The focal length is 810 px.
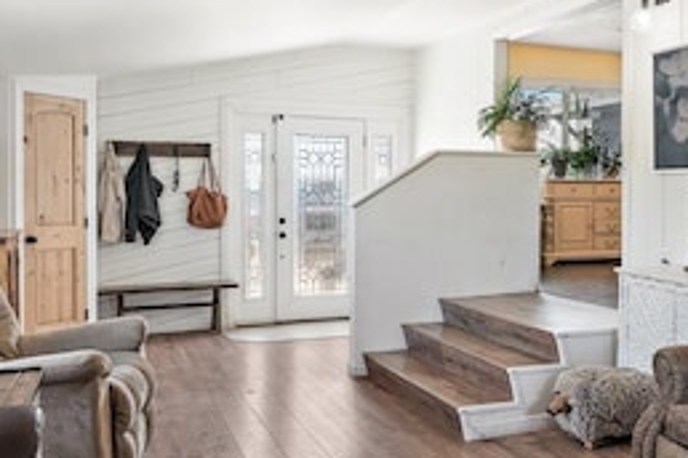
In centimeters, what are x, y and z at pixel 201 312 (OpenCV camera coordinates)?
(-124, 74, 751)

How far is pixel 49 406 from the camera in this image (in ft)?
10.8

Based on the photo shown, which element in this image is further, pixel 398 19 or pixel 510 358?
pixel 398 19

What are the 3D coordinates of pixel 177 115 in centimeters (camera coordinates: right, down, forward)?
(-144, -102, 739)

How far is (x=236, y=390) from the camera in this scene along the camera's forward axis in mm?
5257

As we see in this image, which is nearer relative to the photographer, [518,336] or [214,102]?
[518,336]

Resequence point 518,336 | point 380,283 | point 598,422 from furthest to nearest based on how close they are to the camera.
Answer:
1. point 380,283
2. point 518,336
3. point 598,422

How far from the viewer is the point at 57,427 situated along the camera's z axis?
10.8ft

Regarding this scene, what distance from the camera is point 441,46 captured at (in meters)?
7.33

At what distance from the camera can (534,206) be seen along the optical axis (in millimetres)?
5754

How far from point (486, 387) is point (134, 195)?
4003mm

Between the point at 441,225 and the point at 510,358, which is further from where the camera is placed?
the point at 441,225

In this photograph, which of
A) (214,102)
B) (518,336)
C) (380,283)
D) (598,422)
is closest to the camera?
(598,422)

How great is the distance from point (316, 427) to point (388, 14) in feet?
10.6

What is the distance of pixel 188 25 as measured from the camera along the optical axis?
524cm

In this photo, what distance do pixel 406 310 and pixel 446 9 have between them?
227cm

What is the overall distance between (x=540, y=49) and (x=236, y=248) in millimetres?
3277

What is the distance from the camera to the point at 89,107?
6.82 m

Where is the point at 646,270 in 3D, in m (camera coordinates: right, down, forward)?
(1.52, 0.20, 3.88)

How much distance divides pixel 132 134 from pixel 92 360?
14.1 ft

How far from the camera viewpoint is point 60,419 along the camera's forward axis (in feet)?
10.8

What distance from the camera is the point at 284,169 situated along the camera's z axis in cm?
765

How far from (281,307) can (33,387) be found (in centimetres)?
485
